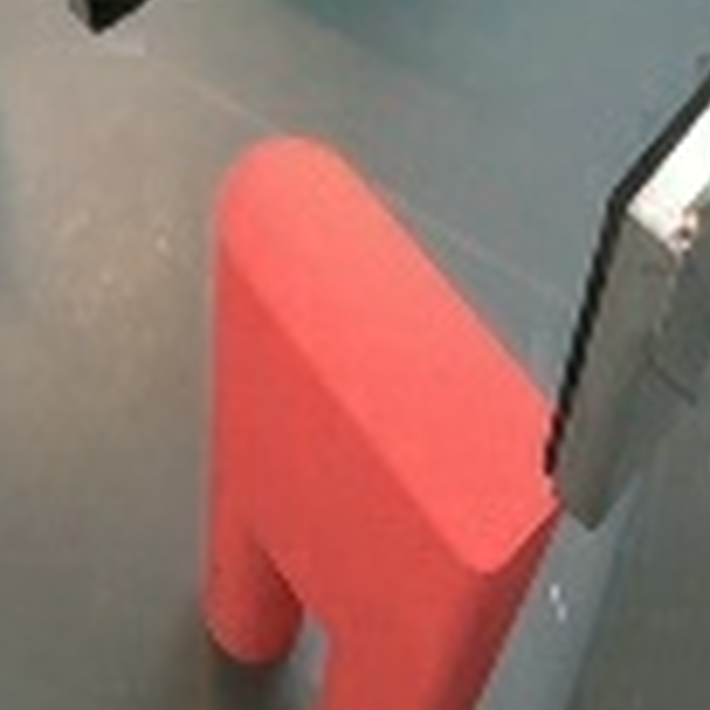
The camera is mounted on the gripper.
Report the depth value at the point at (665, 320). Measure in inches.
Approx. 4.6 in
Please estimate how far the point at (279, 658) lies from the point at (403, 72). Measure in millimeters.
Approx. 149 mm
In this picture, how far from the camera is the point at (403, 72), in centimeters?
Approx. 32.9 cm
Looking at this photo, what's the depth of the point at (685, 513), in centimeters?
Approx. 24.9 cm
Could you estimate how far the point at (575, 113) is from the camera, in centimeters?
Approx. 33.2 cm
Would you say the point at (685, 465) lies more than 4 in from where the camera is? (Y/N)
Y
